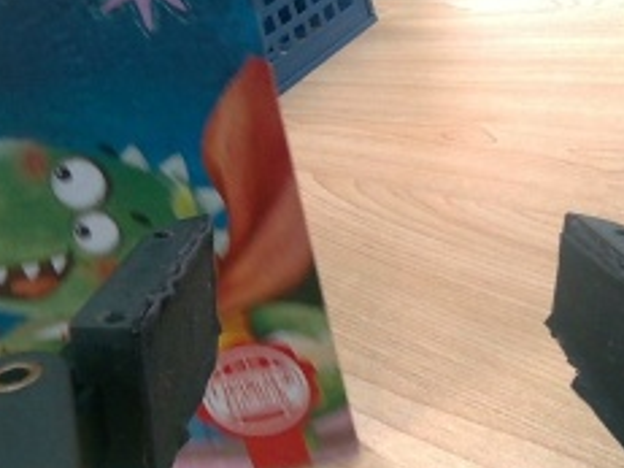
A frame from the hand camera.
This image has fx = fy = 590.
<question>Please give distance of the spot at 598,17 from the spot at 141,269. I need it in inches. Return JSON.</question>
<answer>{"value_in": 15.1}</answer>
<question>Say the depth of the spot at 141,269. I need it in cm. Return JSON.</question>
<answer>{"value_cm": 8.2}</answer>
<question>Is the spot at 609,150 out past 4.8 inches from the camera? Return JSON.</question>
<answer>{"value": true}</answer>
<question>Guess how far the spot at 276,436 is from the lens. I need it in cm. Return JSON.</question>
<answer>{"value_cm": 18.3}</answer>
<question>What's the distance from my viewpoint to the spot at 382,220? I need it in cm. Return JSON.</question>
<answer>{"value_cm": 27.6}</answer>
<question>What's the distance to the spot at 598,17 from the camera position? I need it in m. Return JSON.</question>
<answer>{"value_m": 0.370}</answer>
